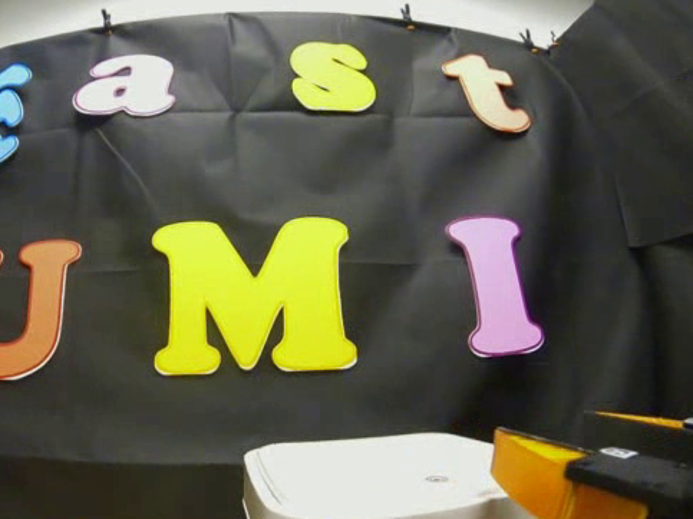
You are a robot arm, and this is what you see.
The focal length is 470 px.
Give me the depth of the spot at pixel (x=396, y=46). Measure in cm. About 100.9 centimeters from the camera.
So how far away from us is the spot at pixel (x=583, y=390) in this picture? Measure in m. Around 0.790 meters.
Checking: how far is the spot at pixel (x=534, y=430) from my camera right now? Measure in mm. It's roughly 767 millimeters from the lens.
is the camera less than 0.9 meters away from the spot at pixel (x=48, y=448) yes
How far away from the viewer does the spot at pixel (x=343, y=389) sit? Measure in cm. Roughly 70.1 centimeters from the viewpoint.
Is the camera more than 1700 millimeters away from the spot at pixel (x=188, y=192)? no
